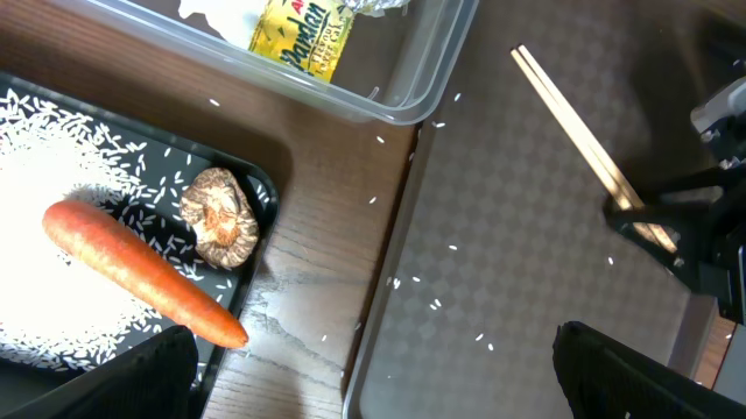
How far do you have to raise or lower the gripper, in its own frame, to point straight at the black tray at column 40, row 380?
13 centimeters down.
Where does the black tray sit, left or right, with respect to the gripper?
Left.
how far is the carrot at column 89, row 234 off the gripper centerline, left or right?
16 centimeters to the left.
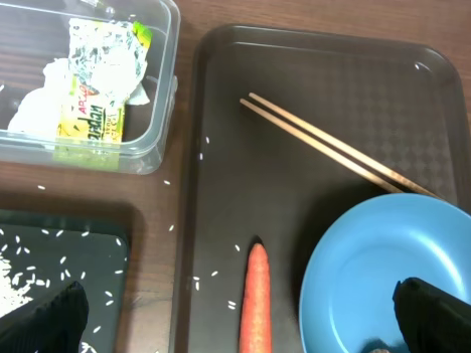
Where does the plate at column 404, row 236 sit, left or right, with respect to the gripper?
Right.
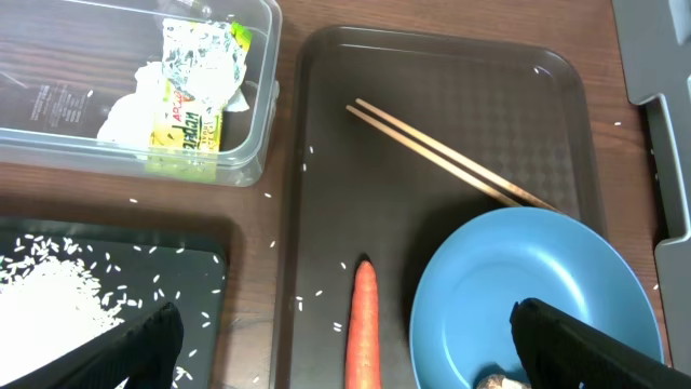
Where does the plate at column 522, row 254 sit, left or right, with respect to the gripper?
Right.
